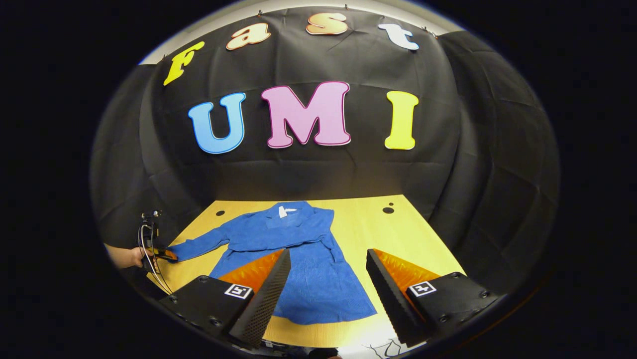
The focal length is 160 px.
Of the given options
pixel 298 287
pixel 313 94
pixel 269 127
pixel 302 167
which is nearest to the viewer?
pixel 298 287

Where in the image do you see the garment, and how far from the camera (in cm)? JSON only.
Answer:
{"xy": [304, 259], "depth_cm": 42.4}

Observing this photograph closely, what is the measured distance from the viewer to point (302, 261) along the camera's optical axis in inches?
16.36

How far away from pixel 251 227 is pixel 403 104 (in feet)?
2.833

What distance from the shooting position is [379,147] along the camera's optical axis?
2.084 feet

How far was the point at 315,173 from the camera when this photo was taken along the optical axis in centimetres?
71.6

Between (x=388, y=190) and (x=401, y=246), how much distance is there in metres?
0.390

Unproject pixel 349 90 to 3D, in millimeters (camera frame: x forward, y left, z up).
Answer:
(509, -112, 408)

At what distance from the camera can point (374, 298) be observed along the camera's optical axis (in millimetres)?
270

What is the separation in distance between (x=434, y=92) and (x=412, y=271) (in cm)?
82.6

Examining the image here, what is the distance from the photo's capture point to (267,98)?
52.7 centimetres

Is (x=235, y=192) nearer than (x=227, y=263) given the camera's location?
No

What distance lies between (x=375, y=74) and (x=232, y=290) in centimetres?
75.0

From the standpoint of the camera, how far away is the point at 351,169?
700mm

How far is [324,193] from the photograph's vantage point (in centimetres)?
77.7

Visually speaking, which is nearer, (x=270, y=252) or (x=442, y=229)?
(x=270, y=252)

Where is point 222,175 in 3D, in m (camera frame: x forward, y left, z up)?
(0.726, 0.520, 0.049)

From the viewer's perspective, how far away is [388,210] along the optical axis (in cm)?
64.7

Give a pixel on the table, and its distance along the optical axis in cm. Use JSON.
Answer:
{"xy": [388, 235], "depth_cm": 49.9}
